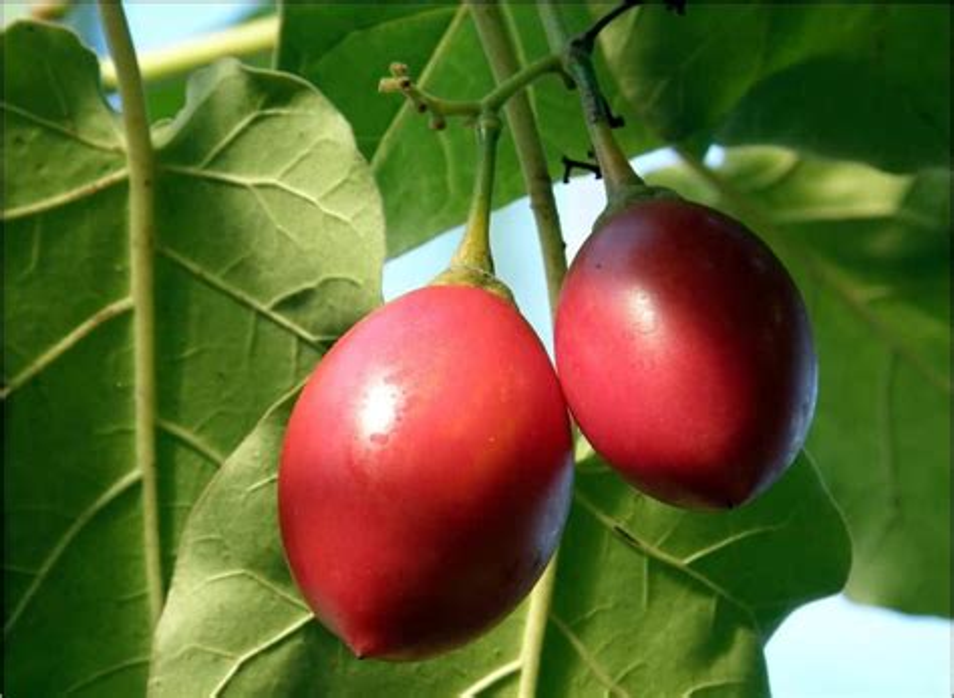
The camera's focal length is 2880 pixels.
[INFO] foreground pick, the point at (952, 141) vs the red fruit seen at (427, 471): the red fruit seen at (427, 471)
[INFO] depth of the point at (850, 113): 60.7 centimeters
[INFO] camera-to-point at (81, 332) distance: 56.6 centimeters
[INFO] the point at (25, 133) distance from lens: 57.0 centimeters
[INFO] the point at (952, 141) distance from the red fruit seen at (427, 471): 19.3 centimeters
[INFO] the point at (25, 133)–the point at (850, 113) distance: 17.2 centimeters
